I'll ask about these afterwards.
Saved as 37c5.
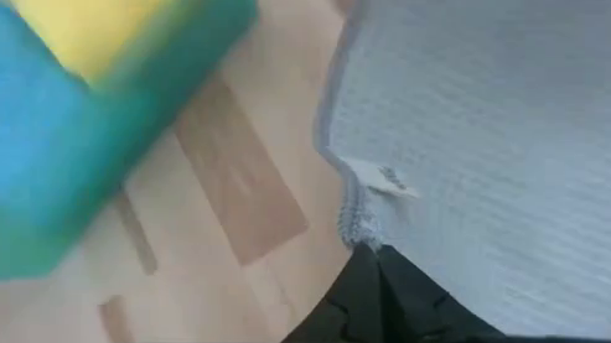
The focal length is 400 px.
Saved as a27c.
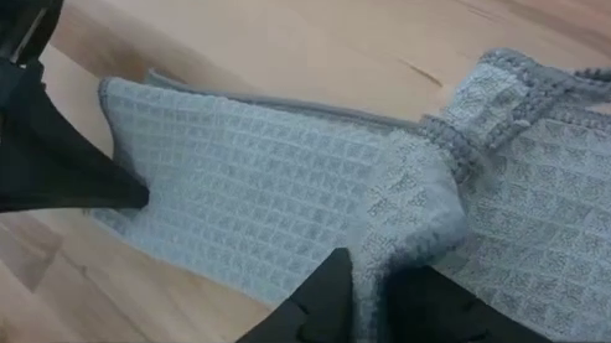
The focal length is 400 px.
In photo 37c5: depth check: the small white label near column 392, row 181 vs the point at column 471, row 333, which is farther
the small white label near column 392, row 181
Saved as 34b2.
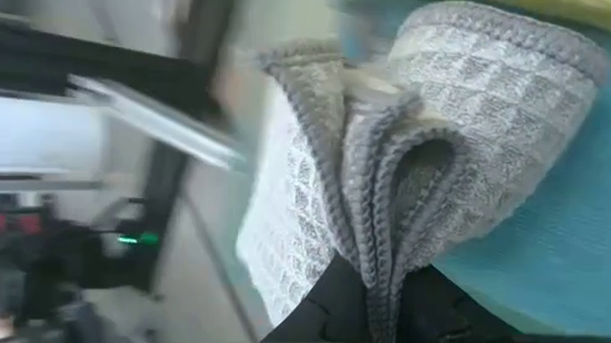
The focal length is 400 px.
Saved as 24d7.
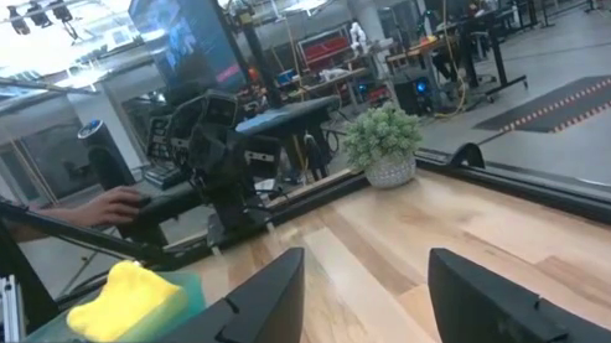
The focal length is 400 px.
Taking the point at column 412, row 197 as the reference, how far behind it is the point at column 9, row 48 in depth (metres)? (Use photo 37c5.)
0.046 metres more distance.
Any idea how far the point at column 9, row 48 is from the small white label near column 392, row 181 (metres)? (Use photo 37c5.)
The distance is about 0.239 metres.
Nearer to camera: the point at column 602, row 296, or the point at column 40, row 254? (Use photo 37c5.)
It's the point at column 602, row 296.
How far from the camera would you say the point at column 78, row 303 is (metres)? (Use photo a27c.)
It's about 0.232 metres away.
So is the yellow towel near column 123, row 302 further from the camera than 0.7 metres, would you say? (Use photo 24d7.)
No.
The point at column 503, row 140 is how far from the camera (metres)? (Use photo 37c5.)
Estimated at 0.215 metres.
